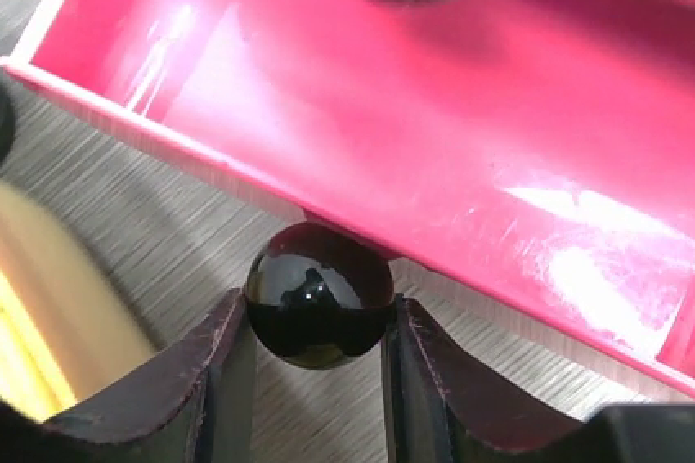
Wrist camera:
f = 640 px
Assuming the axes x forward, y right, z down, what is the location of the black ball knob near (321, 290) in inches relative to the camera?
(5.1, -0.1, 0.4)
